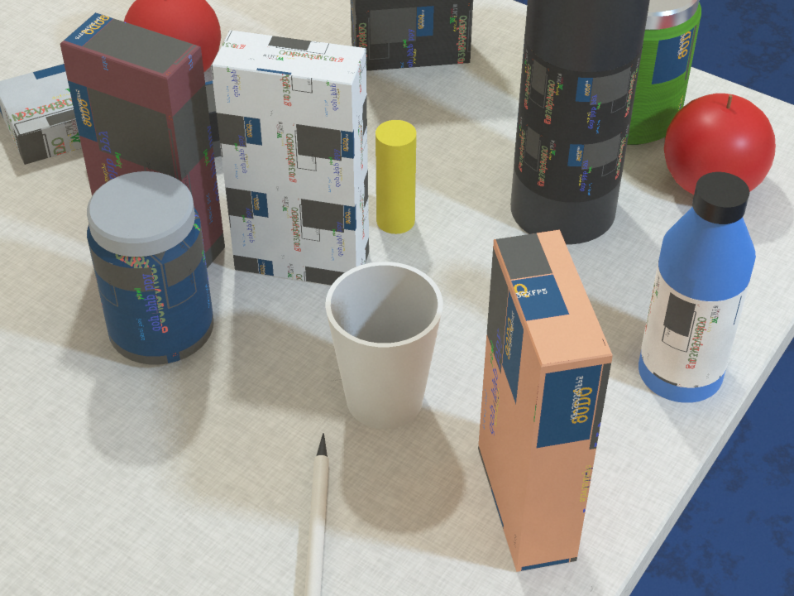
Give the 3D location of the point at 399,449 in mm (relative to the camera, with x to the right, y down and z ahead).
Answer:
(1, 93, 849)

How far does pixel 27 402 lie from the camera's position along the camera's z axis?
87.3cm

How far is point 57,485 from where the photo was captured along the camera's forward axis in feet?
2.721

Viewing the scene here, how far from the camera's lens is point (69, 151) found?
1039 mm

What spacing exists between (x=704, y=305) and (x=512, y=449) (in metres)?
0.153

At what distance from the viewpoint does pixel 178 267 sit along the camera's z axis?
0.836 meters

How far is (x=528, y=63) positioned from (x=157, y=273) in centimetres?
27.3

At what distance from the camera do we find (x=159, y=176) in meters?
0.851

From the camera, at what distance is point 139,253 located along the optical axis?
32.25 inches

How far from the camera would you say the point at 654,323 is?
2.780ft

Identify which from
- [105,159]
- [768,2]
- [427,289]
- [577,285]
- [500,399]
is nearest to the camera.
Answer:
[577,285]

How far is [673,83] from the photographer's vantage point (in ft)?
3.307

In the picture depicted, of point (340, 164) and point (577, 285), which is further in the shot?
point (340, 164)

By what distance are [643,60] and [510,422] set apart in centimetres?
35.6

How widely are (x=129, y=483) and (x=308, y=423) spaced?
115mm

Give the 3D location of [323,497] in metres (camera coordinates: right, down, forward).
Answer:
(-0.043, 0.118, 0.814)

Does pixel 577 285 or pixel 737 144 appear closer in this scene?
pixel 577 285
